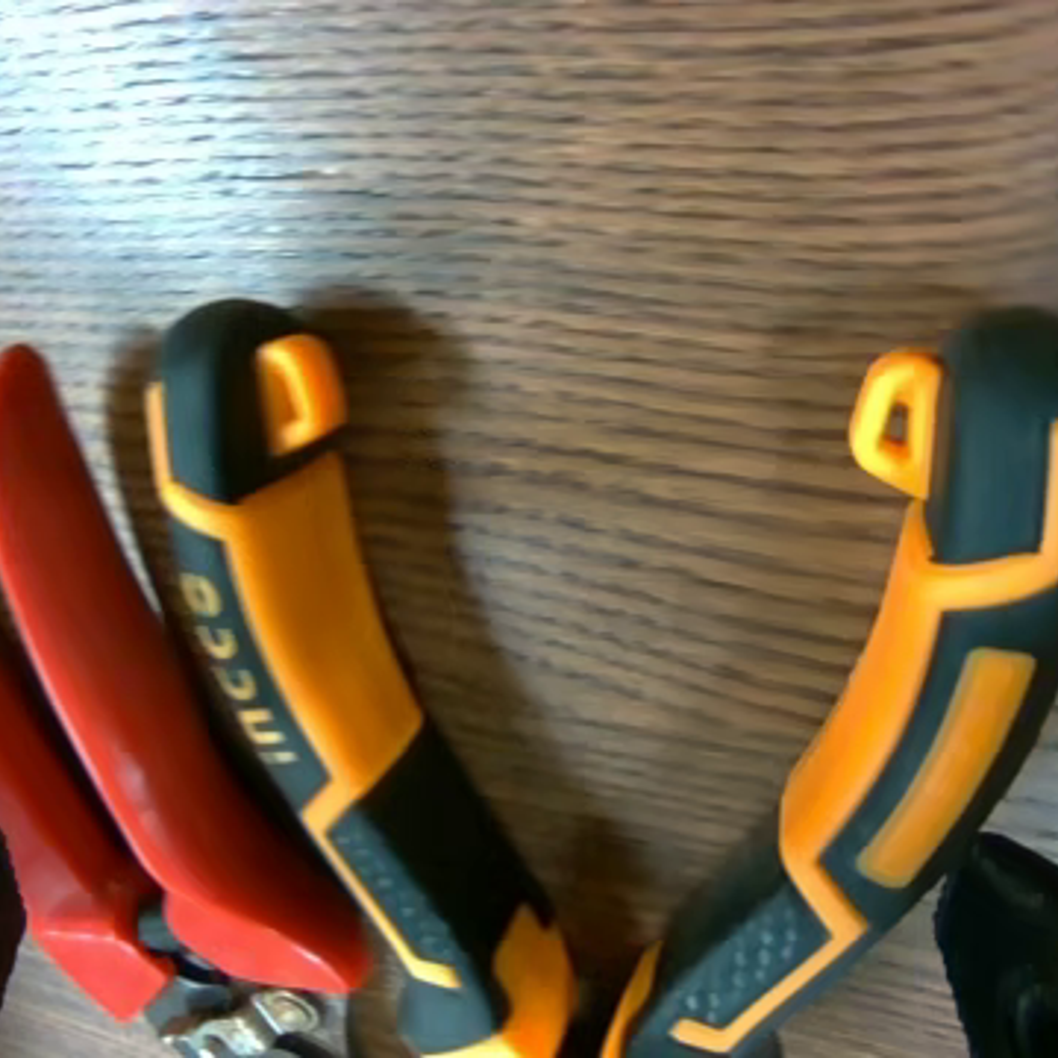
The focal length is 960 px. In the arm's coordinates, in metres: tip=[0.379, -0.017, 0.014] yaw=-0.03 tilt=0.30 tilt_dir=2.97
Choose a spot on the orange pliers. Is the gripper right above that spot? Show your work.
Orange pliers: at (345, 733)
Spot straight below the gripper: (543, 734)
Gap right in the image ≈ -0.016 m
Gap up in the image ≈ 0.011 m
Image right, in the arm's axes = (cos(yaw), sin(yaw)) = (cos(-0.03), sin(-0.03)) = (1.000, -0.030)
Image up, in the arm's axes = (-sin(yaw), cos(yaw)) = (0.030, 1.000)
Move = gap right · image right + gap up · image up = -0.016 · (1.000, -0.030) + 0.011 · (0.030, 1.000) = (-0.016, 0.011) m
Goal = tip + move = (0.379, -0.017) + (-0.016, 0.011) = (0.363, -0.006) m
Length of the move = √((-0.016)² + 0.011²) = 0.019 m
Lined up (within 0.02 m)? 0.019 < 0.02, so yes
